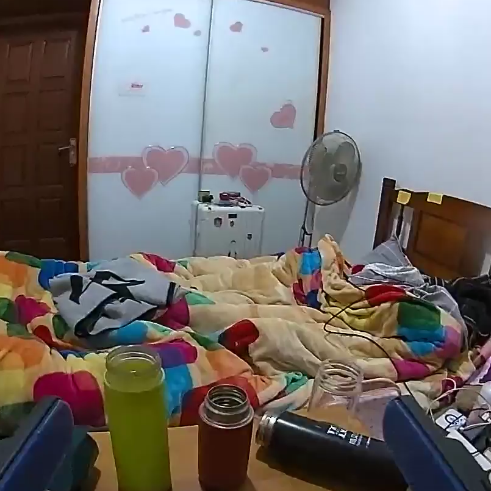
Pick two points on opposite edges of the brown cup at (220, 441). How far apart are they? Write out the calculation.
Physical size ≈ 5.8 cm
Edges: (197, 439), (250, 444)
Size in the image = √((250 − 197)² + (444 − 439)²) = 53 px
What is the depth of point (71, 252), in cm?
275.4
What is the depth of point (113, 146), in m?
2.08
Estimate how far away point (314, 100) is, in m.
2.27
